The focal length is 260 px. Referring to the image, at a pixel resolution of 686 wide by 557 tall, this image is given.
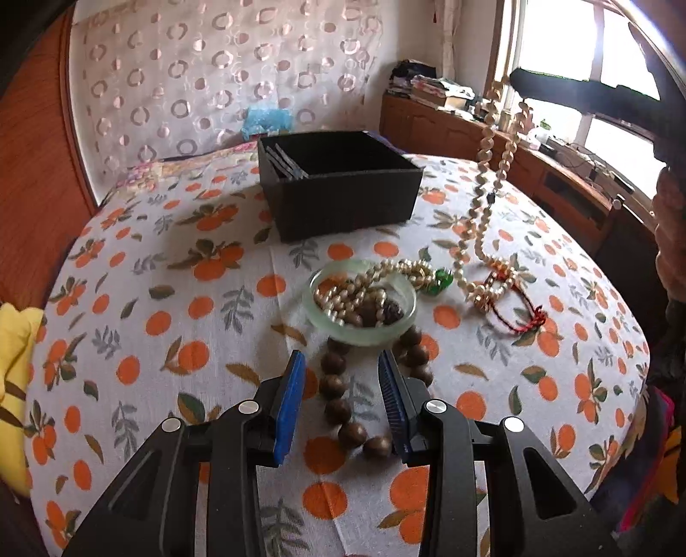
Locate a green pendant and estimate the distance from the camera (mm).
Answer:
[441,281], 188 mm

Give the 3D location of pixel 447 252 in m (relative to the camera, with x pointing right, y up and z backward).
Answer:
(0.095, 0.036, -0.224)

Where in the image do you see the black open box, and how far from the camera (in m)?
(338, 189), 0.191 m

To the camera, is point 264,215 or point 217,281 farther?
point 264,215

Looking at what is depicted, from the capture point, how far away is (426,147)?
160.0 cm

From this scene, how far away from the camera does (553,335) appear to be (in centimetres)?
17.0

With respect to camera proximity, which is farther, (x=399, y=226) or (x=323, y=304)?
(x=399, y=226)

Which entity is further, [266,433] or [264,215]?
[264,215]

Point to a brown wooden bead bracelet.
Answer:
[338,411]

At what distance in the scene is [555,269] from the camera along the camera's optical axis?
0.231 metres

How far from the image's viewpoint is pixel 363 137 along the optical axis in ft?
0.900

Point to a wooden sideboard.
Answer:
(557,172)

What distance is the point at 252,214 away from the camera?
0.237 m

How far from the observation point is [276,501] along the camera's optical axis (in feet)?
0.305

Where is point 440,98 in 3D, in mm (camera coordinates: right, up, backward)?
(646, 1278, -1313)

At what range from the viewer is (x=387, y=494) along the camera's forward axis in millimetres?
100

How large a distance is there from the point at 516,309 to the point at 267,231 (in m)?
0.225

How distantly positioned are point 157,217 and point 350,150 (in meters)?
0.239

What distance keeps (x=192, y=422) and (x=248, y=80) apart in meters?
2.101

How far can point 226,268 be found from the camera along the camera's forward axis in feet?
0.620

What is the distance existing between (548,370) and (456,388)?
0.089 metres

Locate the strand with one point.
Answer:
[482, 169]

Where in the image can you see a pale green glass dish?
(360, 300)
